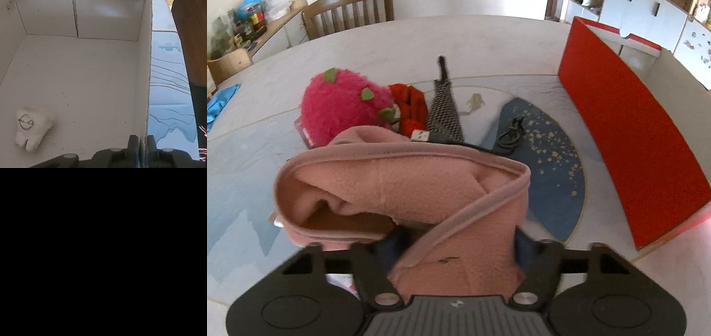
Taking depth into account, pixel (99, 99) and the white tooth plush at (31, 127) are 9 cm apart.
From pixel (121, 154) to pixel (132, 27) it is 24 cm.
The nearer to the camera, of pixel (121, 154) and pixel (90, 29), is pixel (121, 154).
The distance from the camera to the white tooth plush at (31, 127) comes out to 23 cm.
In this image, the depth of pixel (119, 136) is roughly 24 cm.
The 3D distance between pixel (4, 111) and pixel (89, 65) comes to 14 cm.
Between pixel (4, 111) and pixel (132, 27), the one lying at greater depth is pixel (132, 27).
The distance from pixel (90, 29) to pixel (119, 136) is 17 cm.
